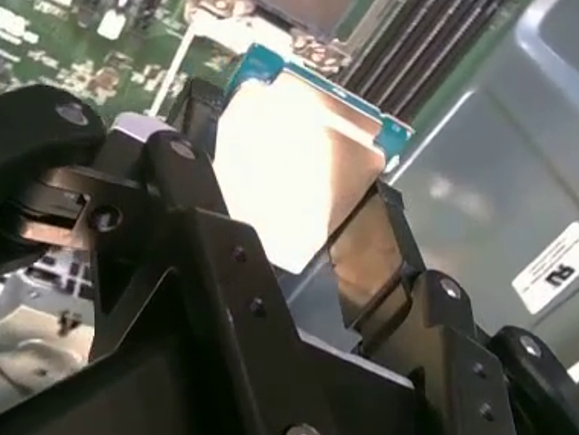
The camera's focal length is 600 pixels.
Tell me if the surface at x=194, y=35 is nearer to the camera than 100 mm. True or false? False
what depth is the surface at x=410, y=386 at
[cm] Estimated at 9.6 cm.
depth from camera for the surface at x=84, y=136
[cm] Maybe 10.0 cm.
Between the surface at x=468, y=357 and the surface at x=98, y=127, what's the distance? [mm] Roughly 73 mm.
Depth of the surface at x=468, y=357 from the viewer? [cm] About 9.8 cm from the camera.
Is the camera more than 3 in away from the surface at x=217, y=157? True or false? True
